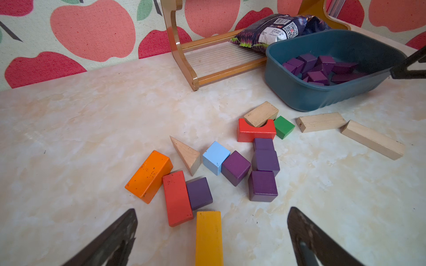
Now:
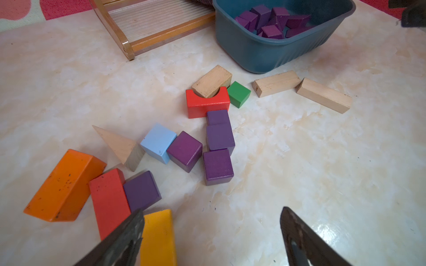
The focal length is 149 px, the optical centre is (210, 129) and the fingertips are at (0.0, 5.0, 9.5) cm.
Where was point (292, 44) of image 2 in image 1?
[337, 90]
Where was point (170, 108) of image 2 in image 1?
[223, 131]
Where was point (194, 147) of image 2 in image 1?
[245, 165]
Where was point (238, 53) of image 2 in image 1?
[284, 92]
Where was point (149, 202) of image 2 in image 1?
[204, 202]
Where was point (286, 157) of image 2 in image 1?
[328, 191]
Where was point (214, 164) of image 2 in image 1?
[260, 182]
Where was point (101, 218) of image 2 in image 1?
[169, 206]
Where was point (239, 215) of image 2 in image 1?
[279, 234]
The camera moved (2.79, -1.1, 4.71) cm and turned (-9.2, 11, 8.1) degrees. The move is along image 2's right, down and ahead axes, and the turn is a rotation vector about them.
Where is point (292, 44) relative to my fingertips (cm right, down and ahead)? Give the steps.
Match in image 1: (337, 90)
Lens distortion: small, but non-square pixels can throw off triangulation
Estimated depth ≈ 22.1 cm
Right of the camera ≈ 12.2 cm
Down from the camera ≈ -11.8 cm
From the fingertips = (right, down, depth) − fingertips = (12.2, -11.8, 22.1) − (0.0, 5.0, 9.5) = (12.2, -16.8, 12.6) cm
Is that point where the fingertips would close? no
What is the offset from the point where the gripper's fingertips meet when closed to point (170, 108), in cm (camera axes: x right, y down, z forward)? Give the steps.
Match in image 1: (223, 131)
Lens distortion: small
Corrected for the turn = (223, 131) rotated by (9.2, -11, -8.1) degrees = (193, 107)
Disparity in x = 193 − 170 = 23 px
Pixels from centre = 193 − 210 = -17 px
Depth = (focal length × move right − pixels from centre × move ahead) ÷ disparity = (149 × 2.79 − (-17) × 4.71) ÷ 23 = (415.71 − (-80.07)) ÷ 23 = 495.78 ÷ 23 = 21.6 cm
Right of the camera ≈ -5.7 cm
Down from the camera ≈ -2.8 cm
From the fingertips = (right, down, depth) − fingertips = (-5.7, -2.8, 21.6) − (0.0, 5.0, 9.5) = (-5.7, -7.8, 12.1) cm
Is that point where the fingertips would close? no
